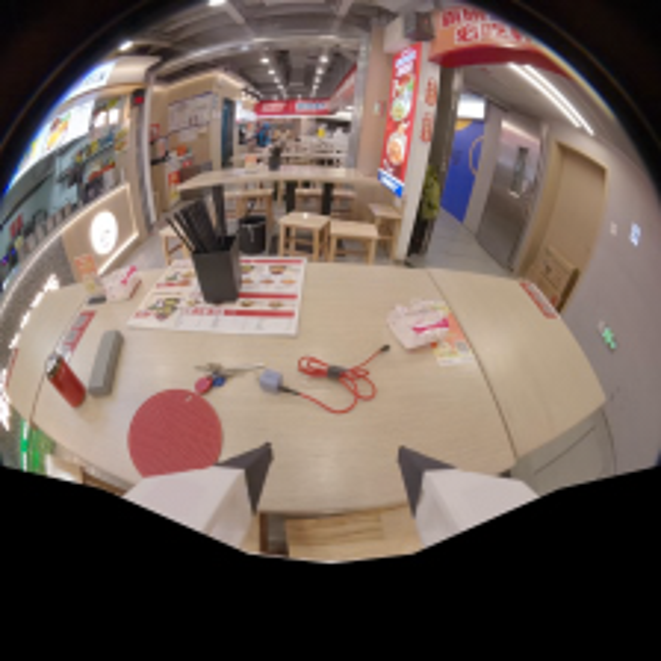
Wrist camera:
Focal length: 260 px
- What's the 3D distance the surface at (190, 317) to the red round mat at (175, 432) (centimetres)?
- 26.5 cm
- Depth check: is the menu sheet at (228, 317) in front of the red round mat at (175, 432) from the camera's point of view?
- no
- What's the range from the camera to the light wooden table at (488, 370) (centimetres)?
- 45.9 cm
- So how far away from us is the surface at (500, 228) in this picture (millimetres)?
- 2632 mm
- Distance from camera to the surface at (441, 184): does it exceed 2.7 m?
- no
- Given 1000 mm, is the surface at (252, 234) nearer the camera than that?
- no
